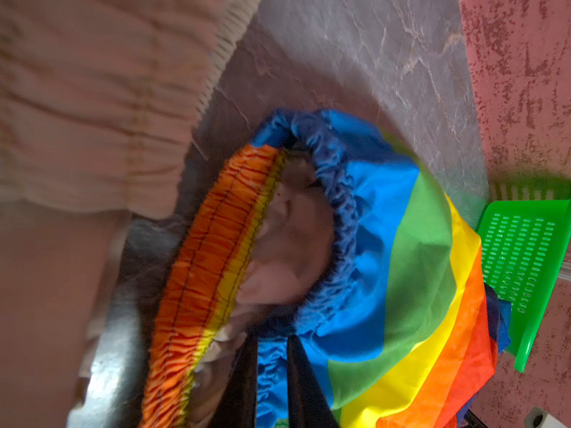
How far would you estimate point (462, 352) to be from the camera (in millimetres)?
224

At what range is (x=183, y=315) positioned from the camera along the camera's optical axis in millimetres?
90

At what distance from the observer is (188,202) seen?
9.3cm

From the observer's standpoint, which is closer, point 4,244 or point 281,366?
point 4,244

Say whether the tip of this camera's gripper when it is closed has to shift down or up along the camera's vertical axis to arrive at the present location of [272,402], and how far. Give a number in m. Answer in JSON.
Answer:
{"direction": "down", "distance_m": 0.033}

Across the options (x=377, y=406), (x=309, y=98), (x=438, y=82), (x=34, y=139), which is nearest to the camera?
(x=34, y=139)

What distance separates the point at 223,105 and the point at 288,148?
3.0 centimetres

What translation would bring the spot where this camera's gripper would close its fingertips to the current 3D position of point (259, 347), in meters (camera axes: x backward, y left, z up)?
(-0.009, 0.005, -0.003)

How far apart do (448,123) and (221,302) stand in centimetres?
27.3

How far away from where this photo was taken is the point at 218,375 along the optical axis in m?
0.112

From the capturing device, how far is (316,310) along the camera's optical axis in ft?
0.331

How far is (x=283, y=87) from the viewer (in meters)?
0.112

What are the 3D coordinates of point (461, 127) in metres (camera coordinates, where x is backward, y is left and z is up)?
(-0.279, -0.195, 0.091)

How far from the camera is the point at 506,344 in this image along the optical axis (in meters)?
0.289

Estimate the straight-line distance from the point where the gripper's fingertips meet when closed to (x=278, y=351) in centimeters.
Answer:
1.4

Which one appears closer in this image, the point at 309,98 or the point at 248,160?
the point at 248,160

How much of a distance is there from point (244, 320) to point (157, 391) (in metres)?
0.039

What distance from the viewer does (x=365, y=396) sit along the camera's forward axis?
0.164 m

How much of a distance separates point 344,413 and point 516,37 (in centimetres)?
34.6

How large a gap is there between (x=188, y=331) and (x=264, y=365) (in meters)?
0.038

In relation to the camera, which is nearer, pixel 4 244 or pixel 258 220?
pixel 4 244

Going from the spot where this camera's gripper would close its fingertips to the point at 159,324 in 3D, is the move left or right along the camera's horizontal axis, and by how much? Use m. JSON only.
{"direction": "left", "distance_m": 0.042}

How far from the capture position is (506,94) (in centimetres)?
30.0

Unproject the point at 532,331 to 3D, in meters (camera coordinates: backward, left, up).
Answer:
(-0.327, -0.314, -0.140)

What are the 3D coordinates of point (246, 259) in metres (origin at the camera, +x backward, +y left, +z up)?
(-0.097, 0.016, -0.017)

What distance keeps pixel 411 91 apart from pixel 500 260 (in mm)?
337

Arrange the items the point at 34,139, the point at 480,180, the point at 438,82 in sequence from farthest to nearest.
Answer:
the point at 480,180 → the point at 438,82 → the point at 34,139
